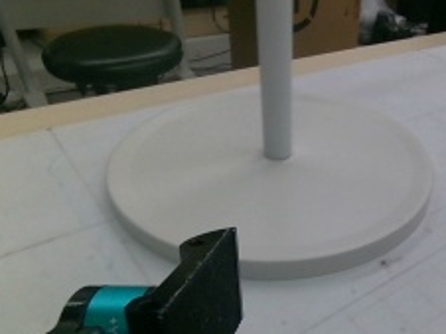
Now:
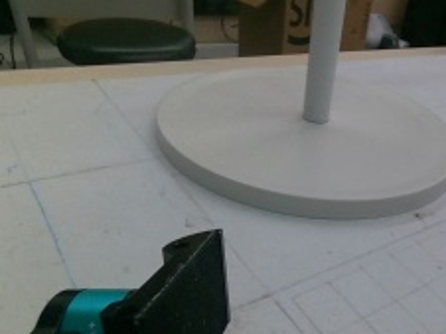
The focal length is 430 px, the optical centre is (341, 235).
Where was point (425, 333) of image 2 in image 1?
out of view
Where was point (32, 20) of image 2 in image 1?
[21, 32]
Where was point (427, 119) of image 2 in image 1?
[400, 139]
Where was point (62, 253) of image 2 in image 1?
out of view
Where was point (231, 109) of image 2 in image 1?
[188, 153]
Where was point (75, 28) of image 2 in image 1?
[61, 42]
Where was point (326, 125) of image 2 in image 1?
[289, 161]
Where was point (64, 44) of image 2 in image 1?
[50, 60]
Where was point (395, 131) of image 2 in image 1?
[364, 159]
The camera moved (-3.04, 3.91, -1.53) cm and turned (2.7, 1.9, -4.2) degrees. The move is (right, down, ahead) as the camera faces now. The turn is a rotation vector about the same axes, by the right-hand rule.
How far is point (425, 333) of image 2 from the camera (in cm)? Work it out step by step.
In image 1: out of view, so can't triangulate
Estimated depth ≈ 17.9 cm
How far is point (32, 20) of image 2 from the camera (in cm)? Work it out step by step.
In image 1: (21, 32)
Lens distortion: small
Corrected for the turn = (21, 32) rotated by (-2.7, -1.9, 4.2) degrees = (21, 28)
Disparity in x = 21 - 32 = -11 px
Pixels from centre = 21 - 341 = -320 px
Depth = (focal length × move right - pixels from centre × move ahead) / disparity = (430 × (-3.04) - (-320) × (-1.53)) / (-11) = (-1307.2 - 489.6) / (-11) = -1796.8 / (-11) = 163.3 cm
